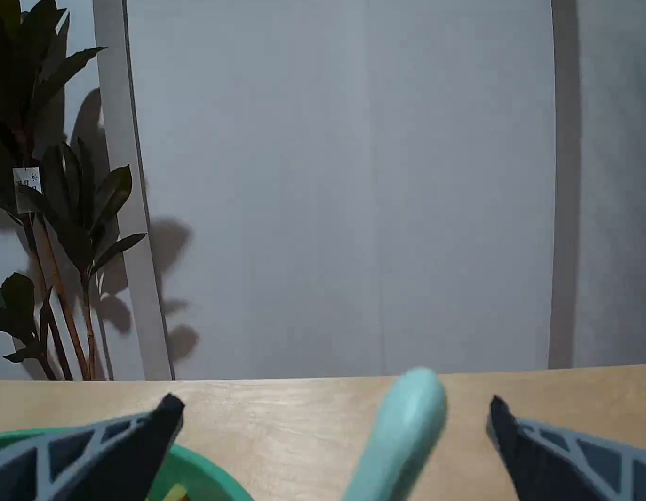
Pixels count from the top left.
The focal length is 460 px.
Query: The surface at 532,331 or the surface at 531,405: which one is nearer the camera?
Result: the surface at 531,405
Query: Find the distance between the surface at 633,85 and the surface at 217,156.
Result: roughly 4.5ft
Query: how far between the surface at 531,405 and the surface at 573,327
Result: roughly 4.5ft
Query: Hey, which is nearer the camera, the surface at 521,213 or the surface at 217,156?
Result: the surface at 521,213
